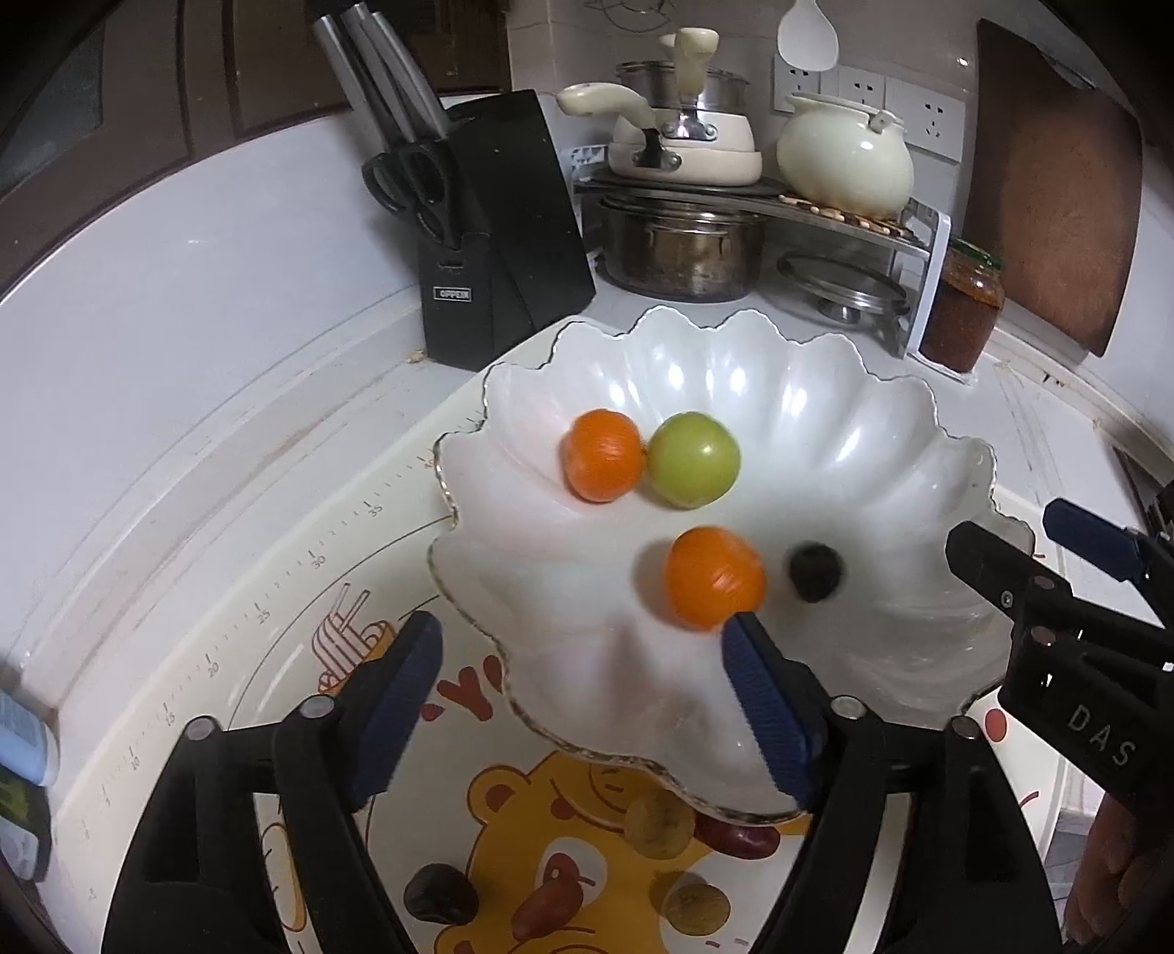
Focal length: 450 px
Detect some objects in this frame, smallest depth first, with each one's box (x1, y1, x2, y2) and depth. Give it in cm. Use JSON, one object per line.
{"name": "dark dried fruit", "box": [694, 812, 781, 859], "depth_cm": 12.2}
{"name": "orange fruit", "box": [664, 526, 766, 630], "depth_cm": 16.7}
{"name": "dark dried fruit", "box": [788, 542, 844, 603], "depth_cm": 20.0}
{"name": "green fruit", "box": [647, 412, 740, 509], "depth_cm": 21.5}
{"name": "orange fruit", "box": [560, 409, 645, 503], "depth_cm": 22.3}
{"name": "black scissors", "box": [362, 140, 461, 250], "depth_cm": 23.8}
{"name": "white scalloped bowl", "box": [429, 306, 1034, 823], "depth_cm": 24.1}
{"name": "black knife block", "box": [418, 90, 595, 371], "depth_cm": 32.5}
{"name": "stainless steel pot", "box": [600, 195, 766, 302], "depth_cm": 42.0}

